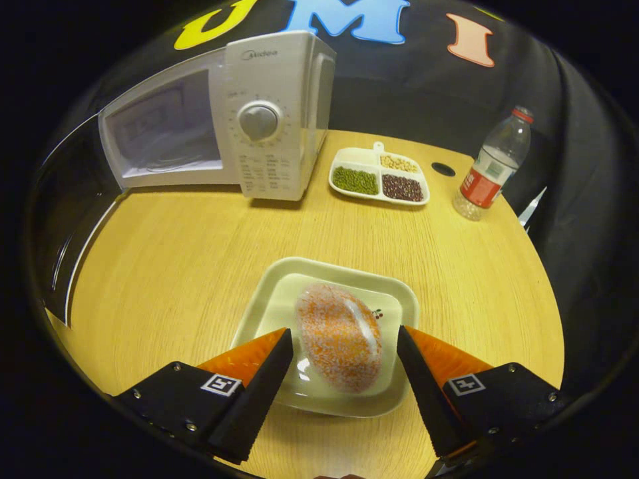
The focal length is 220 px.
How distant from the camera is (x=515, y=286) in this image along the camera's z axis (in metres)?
0.196

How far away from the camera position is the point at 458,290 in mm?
201

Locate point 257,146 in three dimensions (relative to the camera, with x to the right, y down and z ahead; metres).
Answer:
(-0.070, -0.113, 0.202)

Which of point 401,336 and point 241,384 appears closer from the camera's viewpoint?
point 241,384

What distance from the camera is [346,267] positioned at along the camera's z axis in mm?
204

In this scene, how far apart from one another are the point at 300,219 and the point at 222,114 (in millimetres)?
182

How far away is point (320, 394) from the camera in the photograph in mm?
136

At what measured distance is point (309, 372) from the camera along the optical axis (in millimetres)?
150

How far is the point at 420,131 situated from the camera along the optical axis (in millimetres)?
485

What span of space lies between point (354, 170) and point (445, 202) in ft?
0.540

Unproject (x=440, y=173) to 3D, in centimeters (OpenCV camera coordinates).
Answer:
(23.9, -15.3, 36.0)

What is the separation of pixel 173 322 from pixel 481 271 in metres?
0.380

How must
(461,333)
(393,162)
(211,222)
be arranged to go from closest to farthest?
(461,333), (211,222), (393,162)

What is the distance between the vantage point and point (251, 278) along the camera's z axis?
216mm

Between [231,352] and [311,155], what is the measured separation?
27.6cm

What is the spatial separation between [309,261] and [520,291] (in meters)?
0.297

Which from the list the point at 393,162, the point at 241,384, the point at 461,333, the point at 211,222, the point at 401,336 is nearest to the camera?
the point at 241,384

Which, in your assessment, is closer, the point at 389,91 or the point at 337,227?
the point at 337,227

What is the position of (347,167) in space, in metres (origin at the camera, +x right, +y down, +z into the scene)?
(0.044, -0.136, 0.335)

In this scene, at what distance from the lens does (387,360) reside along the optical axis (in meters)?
0.157

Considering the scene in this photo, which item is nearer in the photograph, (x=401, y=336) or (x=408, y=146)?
(x=401, y=336)

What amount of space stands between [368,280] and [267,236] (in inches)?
5.20

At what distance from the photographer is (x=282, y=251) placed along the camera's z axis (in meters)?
0.238
